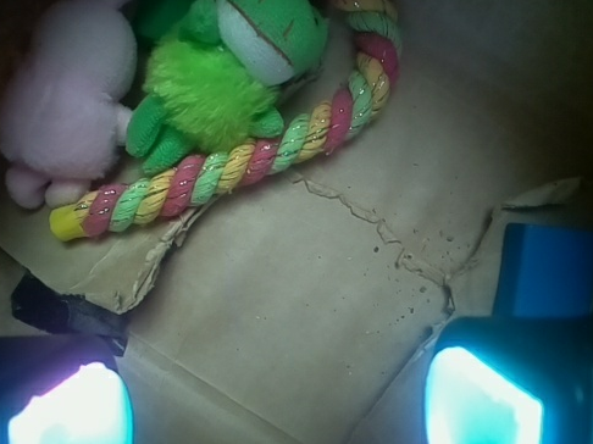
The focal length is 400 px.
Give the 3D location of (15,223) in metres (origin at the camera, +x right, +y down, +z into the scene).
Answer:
(-0.114, 0.001, 0.151)

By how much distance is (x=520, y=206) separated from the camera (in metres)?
0.172

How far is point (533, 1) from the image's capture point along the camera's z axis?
0.145 meters

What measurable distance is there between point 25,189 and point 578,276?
21.7 cm

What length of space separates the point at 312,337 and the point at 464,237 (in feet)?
0.252

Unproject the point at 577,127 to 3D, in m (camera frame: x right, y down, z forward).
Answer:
(0.120, -0.040, 0.173)

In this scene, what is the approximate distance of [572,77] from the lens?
0.524ft

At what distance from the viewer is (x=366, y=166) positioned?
0.175 meters

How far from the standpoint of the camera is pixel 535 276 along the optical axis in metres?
0.157

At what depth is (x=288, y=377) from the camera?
0.161 metres

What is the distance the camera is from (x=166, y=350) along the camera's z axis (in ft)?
0.511

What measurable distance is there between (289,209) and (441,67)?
0.090 meters

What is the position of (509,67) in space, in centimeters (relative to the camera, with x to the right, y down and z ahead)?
(8.9, -6.4, 16.9)

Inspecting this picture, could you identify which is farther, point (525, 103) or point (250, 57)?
point (525, 103)

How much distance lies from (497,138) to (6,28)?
0.692ft

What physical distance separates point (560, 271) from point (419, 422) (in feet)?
0.266

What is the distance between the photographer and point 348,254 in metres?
0.170

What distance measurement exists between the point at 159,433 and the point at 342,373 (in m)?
0.076

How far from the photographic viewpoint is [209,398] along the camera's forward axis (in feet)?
0.512

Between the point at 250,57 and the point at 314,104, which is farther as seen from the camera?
the point at 314,104
